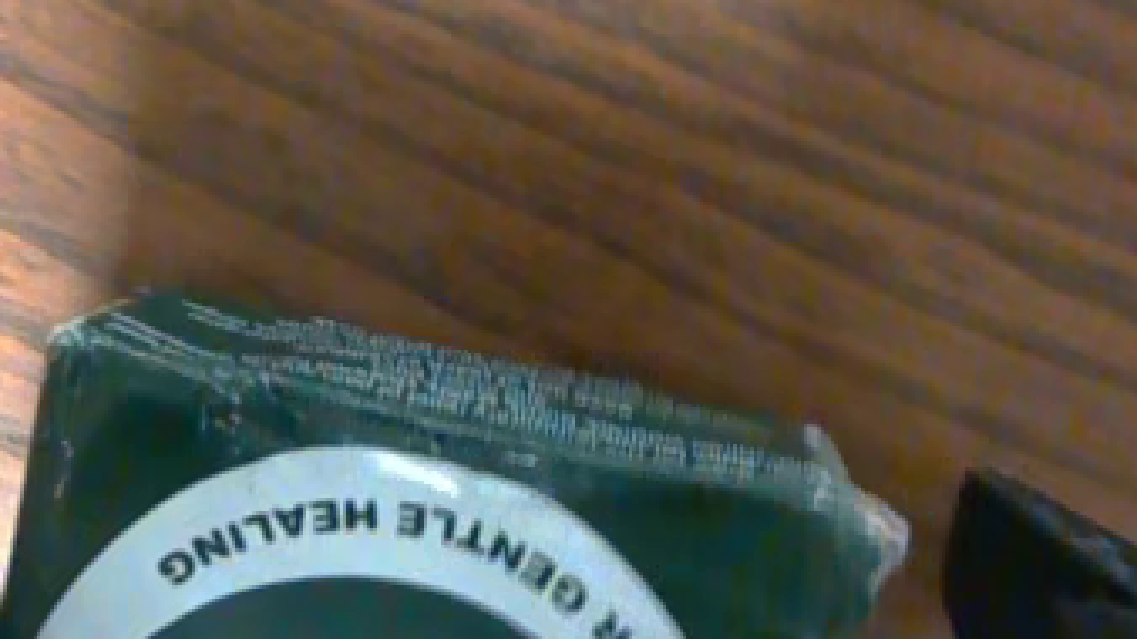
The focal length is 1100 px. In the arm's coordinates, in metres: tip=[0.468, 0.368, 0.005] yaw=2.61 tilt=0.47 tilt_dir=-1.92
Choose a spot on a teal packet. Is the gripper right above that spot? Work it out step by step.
Teal packet: pixel (425, 576)
Where the gripper would land: (438, 597)
Error right in the image ≈ 0.001 m
Error up in the image ≈ 0.009 m
Image right, in the arm's axes = (cos(yaw), sin(yaw)) = (cos(2.61), sin(2.61)) = (-0.862, 0.507)
Image up, in the arm's axes = (-sin(yaw), cos(yaw)) = (-0.507, -0.862)
Move = error right × image right + error up × image up = 0.001 × (-0.862, 0.507) + 0.009 × (-0.507, -0.862) = (-0.005, -0.007) m
Target = tip + move = (0.468, 0.368) + (-0.005, -0.007) = (0.463, 0.361) m
Length of the move = √((-0.005)² + (-0.007)²) = 0.009 m
Lined up (within 0.02 m)? 0.009 < 0.02, so yes
